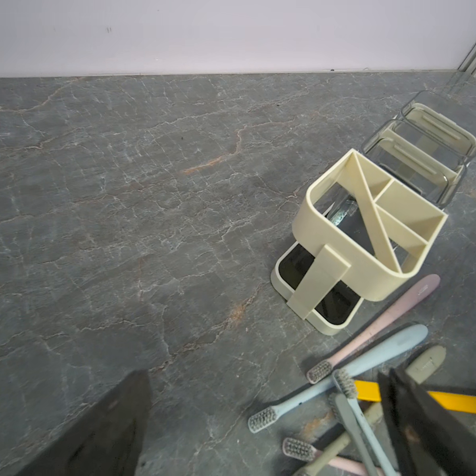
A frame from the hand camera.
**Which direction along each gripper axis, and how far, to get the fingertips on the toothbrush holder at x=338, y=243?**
49 mm right, 8 mm up, 85 mm forward

